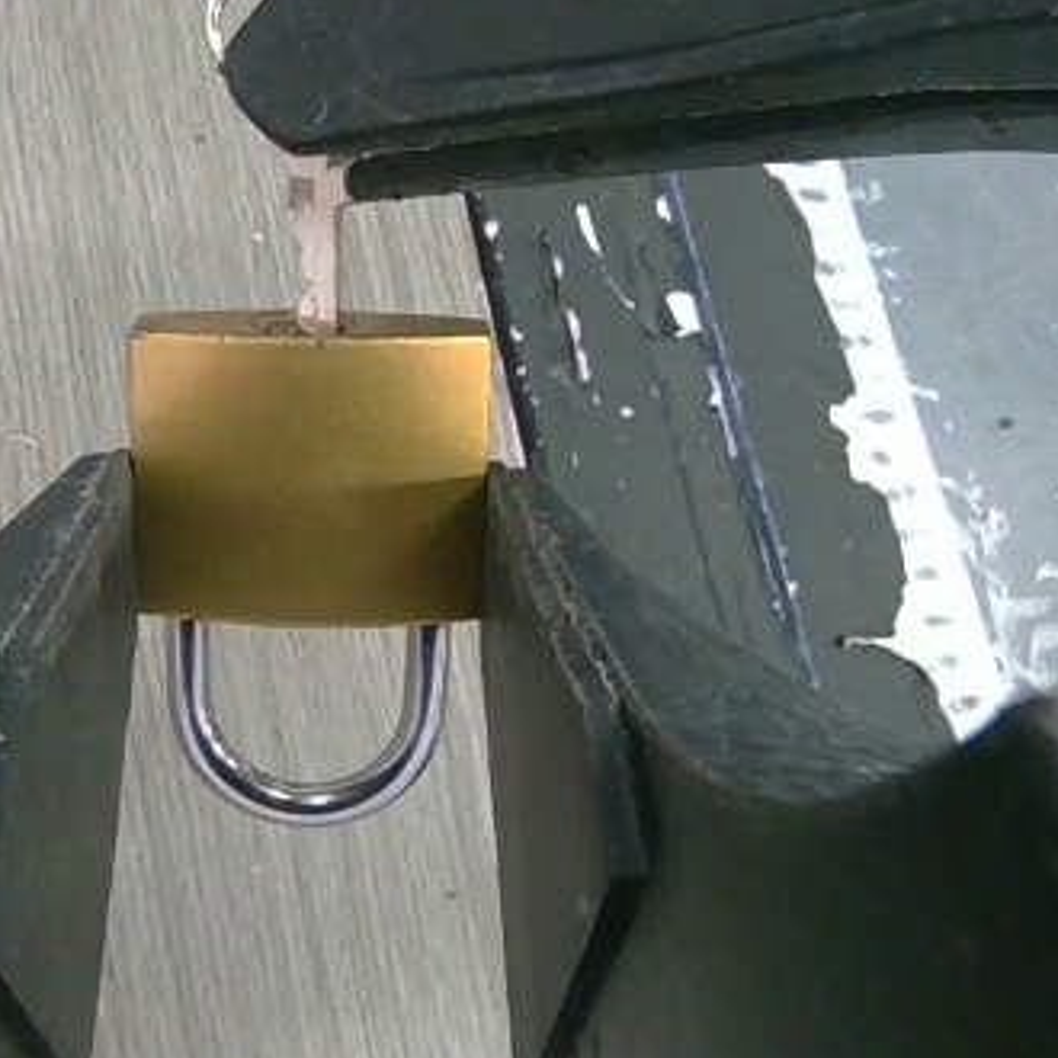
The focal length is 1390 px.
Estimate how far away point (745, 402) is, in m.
0.357
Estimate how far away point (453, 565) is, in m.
0.144
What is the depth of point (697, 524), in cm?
34.0
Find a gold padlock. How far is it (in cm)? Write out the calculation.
Location: (302, 434)
Opposite edges: (136, 469), (485, 469)
Size in pixels = 485 - 136 = 349 px
True size ≈ 3.6 cm
Distance = focal length * true size / size in pixels = 1390 * 3.6 / 349 = 14.3 cm
